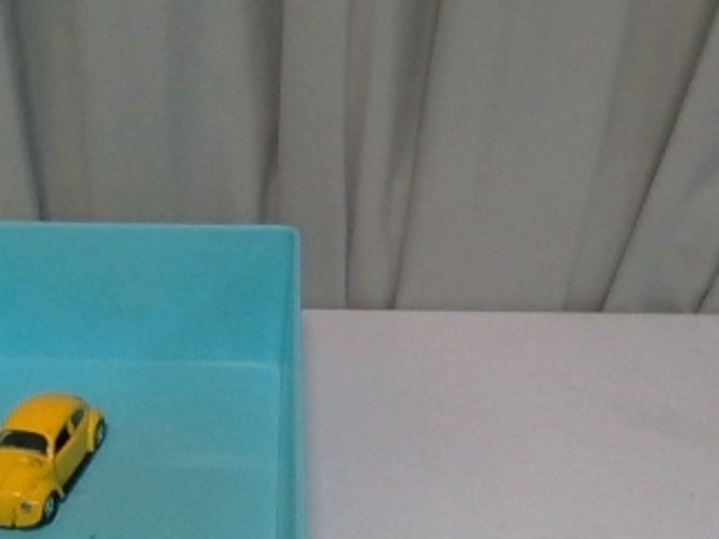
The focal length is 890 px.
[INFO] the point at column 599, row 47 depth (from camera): 60.8 centimetres
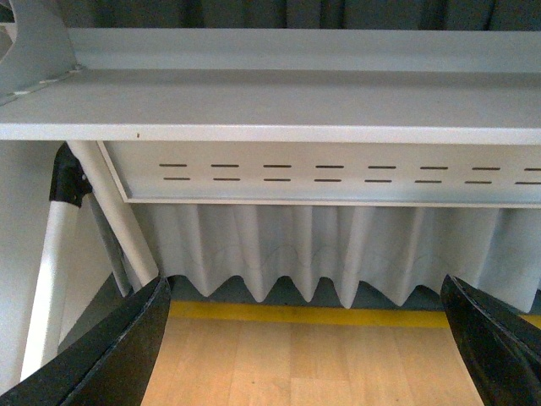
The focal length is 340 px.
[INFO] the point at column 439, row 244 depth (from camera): 72.2 centimetres
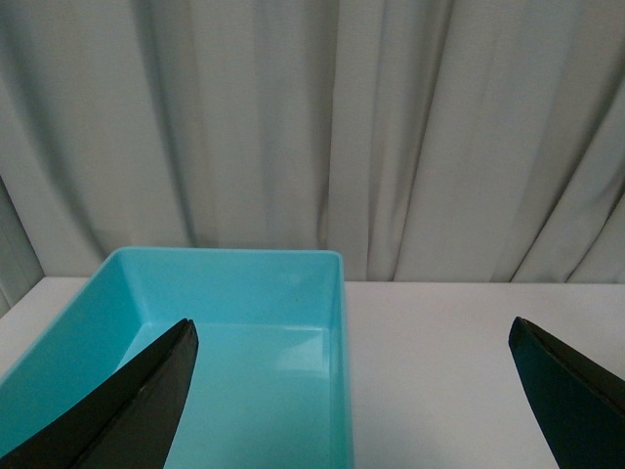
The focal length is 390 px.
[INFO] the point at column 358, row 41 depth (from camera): 35.1 centimetres
